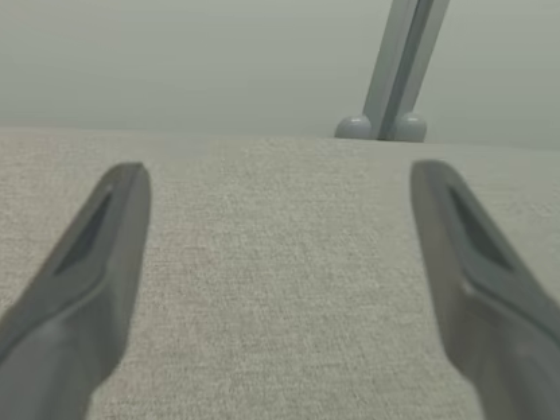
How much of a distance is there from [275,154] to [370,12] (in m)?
0.342

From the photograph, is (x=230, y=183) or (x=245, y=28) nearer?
(x=230, y=183)

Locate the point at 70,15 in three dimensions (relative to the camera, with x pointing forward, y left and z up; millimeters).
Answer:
(593, 190, 175)

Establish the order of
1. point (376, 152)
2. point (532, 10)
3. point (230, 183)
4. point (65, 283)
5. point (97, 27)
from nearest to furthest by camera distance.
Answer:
point (65, 283) < point (230, 183) < point (376, 152) < point (97, 27) < point (532, 10)

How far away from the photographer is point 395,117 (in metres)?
0.762

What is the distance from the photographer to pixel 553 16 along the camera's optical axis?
719 millimetres

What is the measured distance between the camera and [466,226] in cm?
9.2

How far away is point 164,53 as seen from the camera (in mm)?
638

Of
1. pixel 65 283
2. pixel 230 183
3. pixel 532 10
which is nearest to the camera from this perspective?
pixel 65 283

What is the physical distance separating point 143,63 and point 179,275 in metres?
0.414

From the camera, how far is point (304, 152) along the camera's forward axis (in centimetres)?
38.5

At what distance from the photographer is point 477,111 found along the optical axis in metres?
0.783

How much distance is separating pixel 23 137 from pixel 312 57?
1.265 ft

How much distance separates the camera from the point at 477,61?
739 mm

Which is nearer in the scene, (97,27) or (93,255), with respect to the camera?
(93,255)

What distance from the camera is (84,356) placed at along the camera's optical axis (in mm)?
82

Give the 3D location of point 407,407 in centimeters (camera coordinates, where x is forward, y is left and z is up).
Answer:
(23.5, -4.2, -6.4)

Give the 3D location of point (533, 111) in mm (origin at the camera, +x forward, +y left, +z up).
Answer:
(800, -308, 118)

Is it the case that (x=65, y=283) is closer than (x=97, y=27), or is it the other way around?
(x=65, y=283)

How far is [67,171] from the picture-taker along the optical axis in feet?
1.071

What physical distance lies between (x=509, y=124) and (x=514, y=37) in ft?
0.396

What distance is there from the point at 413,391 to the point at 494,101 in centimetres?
60.7

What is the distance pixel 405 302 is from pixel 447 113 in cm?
53.9
